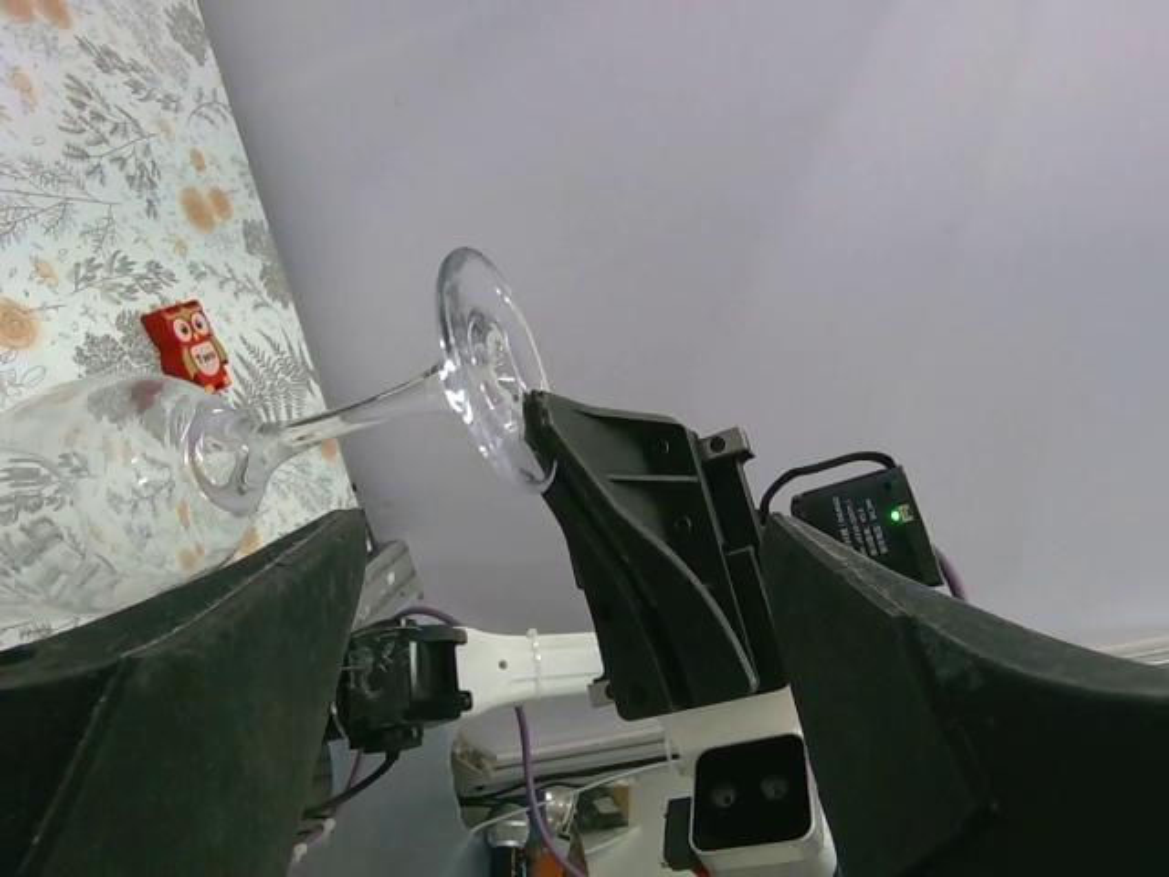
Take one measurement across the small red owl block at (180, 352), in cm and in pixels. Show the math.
Real size ≈ 4.3 cm
Endpoints: (161, 361), (214, 339)
Size in the image = √((214 − 161)² + (361 − 339)²) = 57 px
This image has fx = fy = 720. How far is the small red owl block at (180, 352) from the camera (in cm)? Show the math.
Distance from the camera = focal length × real size ÷ size in the image = 720 × 4.3 ÷ 57 = 54.3 cm
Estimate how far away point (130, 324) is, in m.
0.498
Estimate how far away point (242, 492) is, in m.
0.214
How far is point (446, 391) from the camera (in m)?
0.187
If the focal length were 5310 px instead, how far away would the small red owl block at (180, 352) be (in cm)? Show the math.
Distance from the camera = focal length × real size ÷ size in the image = 5310 × 4.3 ÷ 57 = 400.6 cm
